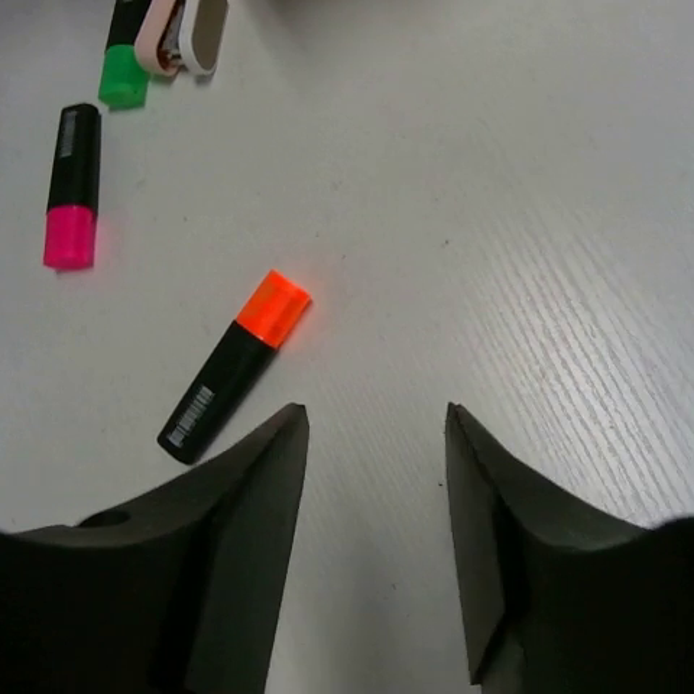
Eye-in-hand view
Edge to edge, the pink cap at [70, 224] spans three centimetres.
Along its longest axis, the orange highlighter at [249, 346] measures ten centimetres.
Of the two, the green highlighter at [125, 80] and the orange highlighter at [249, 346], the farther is the green highlighter.
